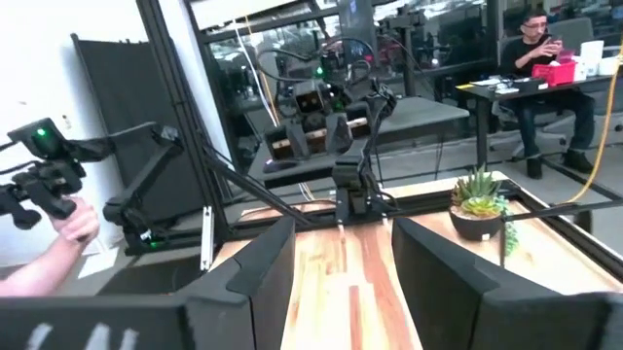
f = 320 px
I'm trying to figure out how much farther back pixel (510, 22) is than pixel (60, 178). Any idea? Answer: 9.2 ft.
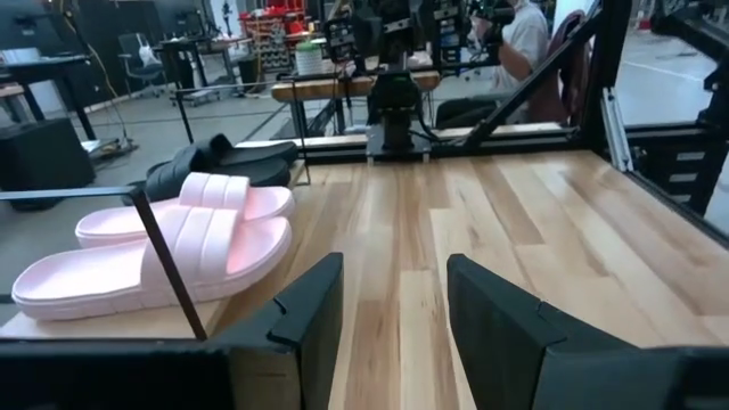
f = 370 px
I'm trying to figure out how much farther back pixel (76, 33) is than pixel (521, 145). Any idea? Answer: 9.3 ft.
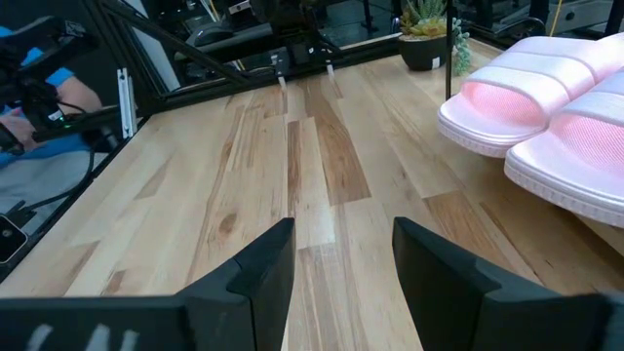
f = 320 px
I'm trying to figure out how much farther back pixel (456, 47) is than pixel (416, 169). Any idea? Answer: 0.7 ft.
